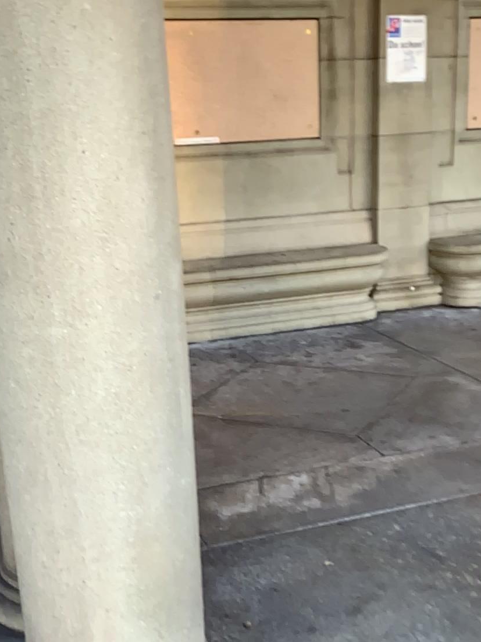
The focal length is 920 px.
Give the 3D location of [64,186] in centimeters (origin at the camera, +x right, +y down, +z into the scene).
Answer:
(-32, -24, 171)

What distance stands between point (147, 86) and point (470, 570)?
2.03m

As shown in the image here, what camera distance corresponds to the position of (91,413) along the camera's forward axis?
5.94 ft

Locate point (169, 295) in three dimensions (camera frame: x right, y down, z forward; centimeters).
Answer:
(-14, -5, 189)

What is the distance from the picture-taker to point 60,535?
1.89m

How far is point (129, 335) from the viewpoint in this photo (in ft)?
5.96

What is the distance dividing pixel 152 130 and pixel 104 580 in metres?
0.91

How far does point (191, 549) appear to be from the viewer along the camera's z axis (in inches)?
79.2

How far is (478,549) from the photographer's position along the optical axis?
3169 mm

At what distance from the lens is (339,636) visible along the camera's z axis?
2696 mm

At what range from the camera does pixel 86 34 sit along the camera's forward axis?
1.66 metres

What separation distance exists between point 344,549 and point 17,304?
1.85 meters

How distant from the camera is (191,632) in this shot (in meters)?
2.04

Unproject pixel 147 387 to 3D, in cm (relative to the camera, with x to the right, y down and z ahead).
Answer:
(-19, 14, 187)

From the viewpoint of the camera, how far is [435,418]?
14.6ft
